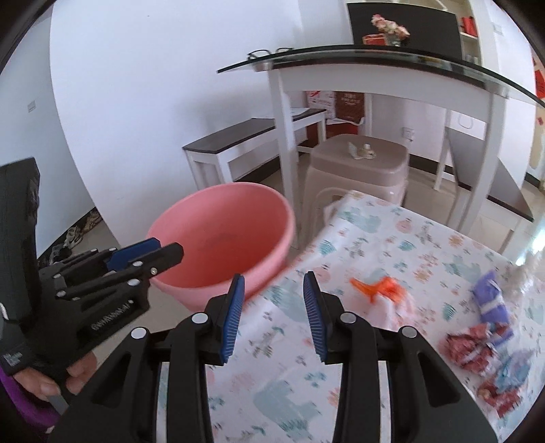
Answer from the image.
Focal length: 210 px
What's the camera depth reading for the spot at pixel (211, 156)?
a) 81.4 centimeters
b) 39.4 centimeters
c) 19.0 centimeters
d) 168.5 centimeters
a
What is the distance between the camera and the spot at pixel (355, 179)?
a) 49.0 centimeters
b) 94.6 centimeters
a
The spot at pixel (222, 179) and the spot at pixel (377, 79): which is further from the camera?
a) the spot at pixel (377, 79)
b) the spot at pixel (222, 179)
b
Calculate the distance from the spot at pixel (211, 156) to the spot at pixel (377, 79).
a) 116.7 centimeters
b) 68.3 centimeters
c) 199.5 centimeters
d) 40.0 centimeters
b
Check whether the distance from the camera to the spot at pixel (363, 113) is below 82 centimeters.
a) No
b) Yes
a
